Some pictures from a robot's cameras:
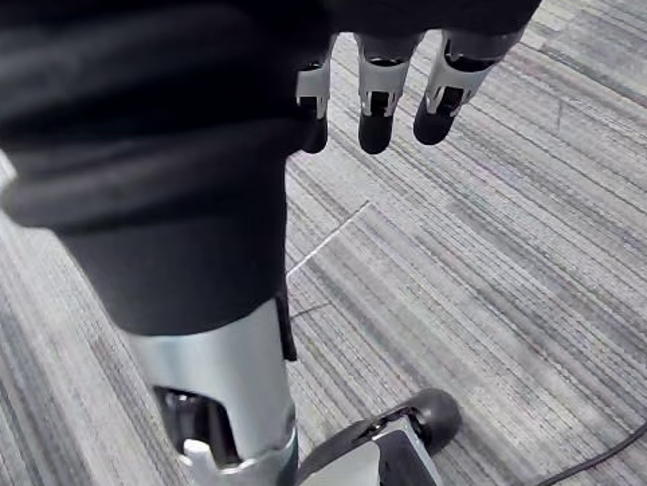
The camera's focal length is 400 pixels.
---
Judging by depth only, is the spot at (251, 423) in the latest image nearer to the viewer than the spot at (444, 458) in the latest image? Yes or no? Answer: Yes.
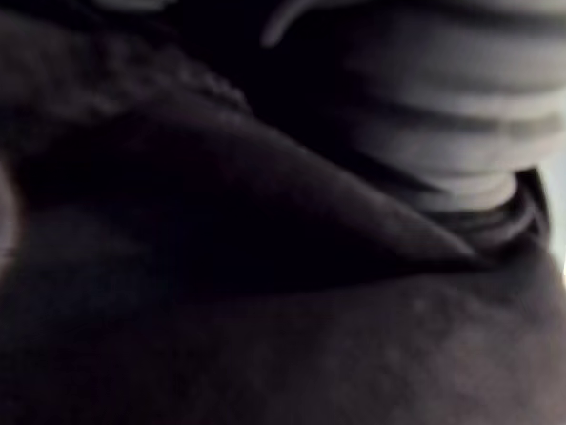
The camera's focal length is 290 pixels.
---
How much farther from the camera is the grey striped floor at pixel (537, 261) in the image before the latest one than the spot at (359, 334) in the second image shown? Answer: 40.0 centimeters.
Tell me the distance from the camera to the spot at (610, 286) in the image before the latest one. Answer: About 45.8 centimeters.
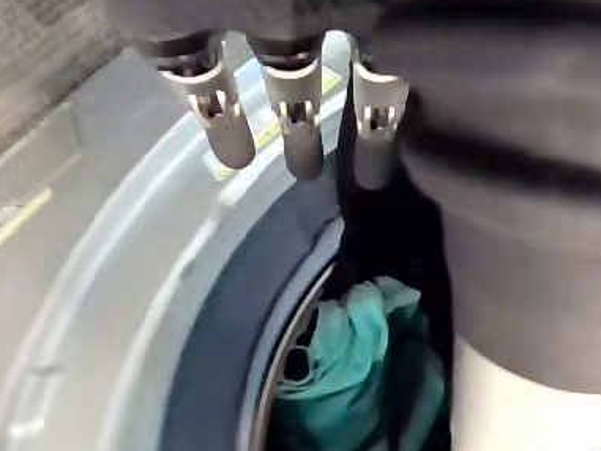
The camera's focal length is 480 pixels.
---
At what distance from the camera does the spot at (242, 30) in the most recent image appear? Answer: About 7.4 centimeters.
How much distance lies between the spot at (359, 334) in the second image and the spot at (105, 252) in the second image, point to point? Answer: About 8.2 centimeters.
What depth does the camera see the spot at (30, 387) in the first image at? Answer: About 57.3 centimeters.
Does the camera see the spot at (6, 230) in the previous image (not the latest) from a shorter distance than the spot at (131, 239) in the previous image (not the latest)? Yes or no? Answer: Yes.
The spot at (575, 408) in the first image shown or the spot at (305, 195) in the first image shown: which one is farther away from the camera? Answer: The spot at (305, 195) in the first image shown.
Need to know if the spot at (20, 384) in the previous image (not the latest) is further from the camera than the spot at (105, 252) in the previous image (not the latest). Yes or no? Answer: No.
